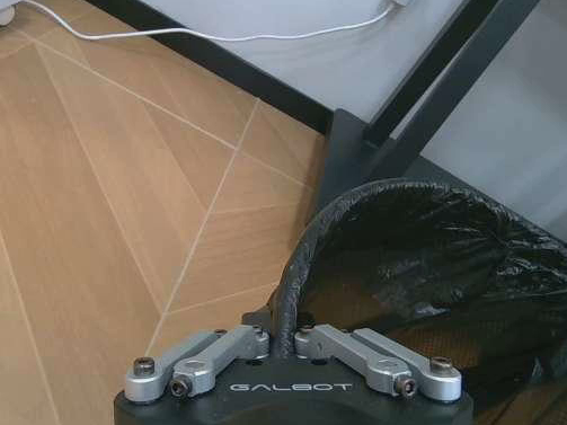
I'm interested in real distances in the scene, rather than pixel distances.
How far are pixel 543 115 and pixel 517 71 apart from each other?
0.119 m

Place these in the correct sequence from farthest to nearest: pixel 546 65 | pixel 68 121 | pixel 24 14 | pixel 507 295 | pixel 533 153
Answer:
pixel 533 153 > pixel 546 65 > pixel 24 14 > pixel 68 121 > pixel 507 295

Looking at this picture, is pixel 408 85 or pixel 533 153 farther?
pixel 533 153

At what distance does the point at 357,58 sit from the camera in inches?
36.76

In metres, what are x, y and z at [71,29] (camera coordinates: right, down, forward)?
(-0.404, -0.349, 0.824)

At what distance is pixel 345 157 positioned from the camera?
82.6cm

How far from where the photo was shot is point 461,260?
27.8cm

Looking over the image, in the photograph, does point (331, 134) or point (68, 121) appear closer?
point (68, 121)

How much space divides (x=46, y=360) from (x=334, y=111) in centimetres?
77.8

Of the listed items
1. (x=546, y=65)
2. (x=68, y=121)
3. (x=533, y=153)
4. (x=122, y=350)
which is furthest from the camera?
(x=533, y=153)

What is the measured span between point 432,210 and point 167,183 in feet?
1.618

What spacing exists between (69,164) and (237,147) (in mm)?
321

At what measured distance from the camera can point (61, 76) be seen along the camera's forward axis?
722 millimetres

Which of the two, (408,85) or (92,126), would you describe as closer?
(92,126)

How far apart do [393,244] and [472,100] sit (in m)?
0.798

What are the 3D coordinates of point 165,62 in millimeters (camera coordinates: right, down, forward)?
(-247, -313, 917)

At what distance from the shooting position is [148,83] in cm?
83.2

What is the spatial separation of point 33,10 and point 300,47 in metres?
0.523

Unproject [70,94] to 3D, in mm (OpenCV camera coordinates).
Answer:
(-347, -193, 703)

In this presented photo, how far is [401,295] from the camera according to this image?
284 millimetres

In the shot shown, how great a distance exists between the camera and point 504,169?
1.044 metres

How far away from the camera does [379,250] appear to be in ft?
0.910

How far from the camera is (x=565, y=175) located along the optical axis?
1.035 m
